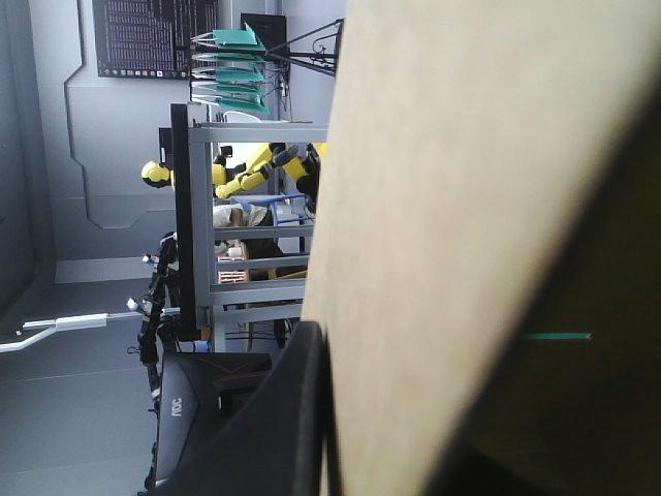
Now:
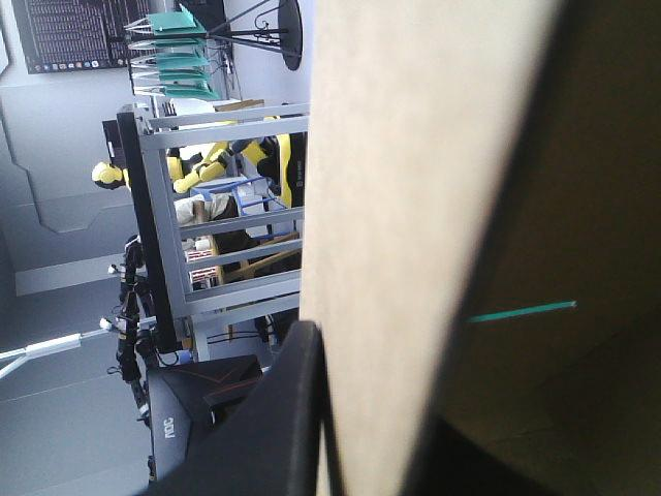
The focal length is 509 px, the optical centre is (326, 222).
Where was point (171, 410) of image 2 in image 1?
[181, 392]
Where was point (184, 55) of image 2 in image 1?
[242, 70]
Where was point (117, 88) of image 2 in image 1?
[176, 98]
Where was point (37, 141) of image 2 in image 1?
[97, 138]
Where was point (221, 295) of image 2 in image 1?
[245, 290]
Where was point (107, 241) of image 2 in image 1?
[148, 242]
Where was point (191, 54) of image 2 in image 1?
[249, 70]
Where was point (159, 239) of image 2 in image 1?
[194, 231]
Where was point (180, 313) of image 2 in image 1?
[203, 302]
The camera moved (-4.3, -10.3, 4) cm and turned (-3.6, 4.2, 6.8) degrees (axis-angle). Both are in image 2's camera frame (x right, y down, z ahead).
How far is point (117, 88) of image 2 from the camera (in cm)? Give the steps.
Same point in image 1: (176, 98)
Lens distortion: small
Corrected for the turn = (176, 98) rotated by (3.6, -4.2, -6.8) degrees = (115, 82)
Disparity in y = 82 - 88 = -6 px, too small to triangulate
Estimated depth: about 614.3 cm
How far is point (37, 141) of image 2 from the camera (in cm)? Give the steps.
Same point in image 1: (97, 138)
Lens distortion: small
Corrected for the turn = (97, 138) rotated by (3.6, -4.2, -6.8) degrees = (37, 133)
Disparity in y = 133 - 141 = -8 px, too small to triangulate
Estimated depth: about 604.2 cm
